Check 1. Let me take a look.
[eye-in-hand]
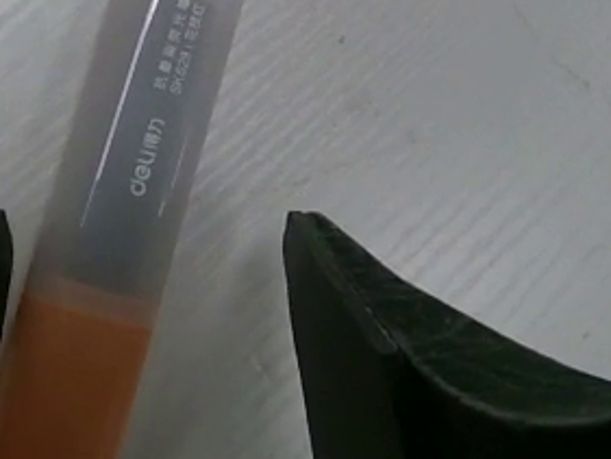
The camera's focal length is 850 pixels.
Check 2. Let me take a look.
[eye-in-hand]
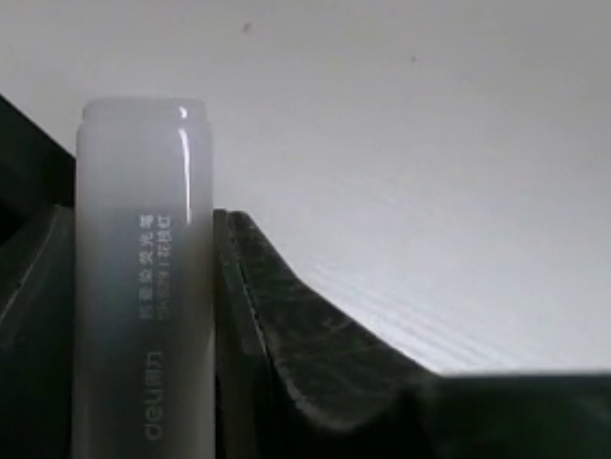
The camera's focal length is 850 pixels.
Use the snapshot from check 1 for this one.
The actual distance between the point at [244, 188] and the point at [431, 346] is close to 8.2 cm.
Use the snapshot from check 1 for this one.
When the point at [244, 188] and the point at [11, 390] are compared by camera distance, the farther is the point at [244, 188].
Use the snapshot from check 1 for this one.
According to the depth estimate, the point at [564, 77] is 19.1 cm from the camera.
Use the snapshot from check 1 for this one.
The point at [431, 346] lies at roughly 8.9 cm from the camera.
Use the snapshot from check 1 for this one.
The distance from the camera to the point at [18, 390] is 13.9 cm.
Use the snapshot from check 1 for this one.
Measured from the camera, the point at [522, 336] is 19.1 cm away.
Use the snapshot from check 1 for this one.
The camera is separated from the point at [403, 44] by 17.6 cm.
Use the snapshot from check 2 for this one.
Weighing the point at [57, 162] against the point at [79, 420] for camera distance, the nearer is the point at [79, 420].
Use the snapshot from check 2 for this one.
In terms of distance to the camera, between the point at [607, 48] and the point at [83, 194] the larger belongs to the point at [607, 48].
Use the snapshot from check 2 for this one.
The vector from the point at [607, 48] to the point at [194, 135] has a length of 28.2 cm.
